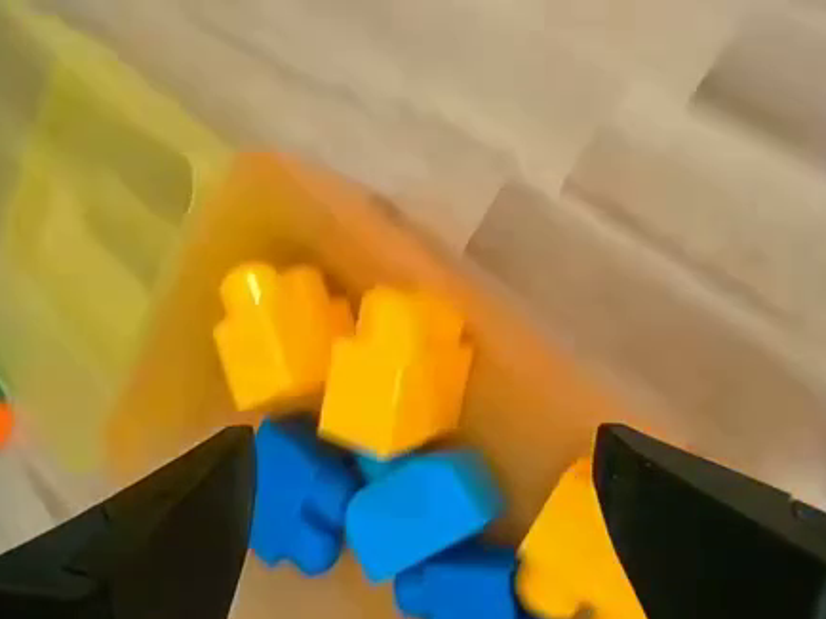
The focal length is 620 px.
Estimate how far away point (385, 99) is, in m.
0.29
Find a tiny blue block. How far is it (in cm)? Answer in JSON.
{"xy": [423, 507], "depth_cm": 24.5}
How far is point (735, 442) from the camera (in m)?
0.22
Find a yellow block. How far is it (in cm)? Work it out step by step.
Location: (396, 370)
Opposite edges: (378, 457), (415, 294)
Apparent size = sqrt((415 - 378)^2 + (457 - 294)^2) = 167 px
Physical size: about 5.9 cm
Distance from the camera = focal length * physical size / apparent size = 620 * 5.9 / 167 = 21.9 cm
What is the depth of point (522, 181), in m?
0.26
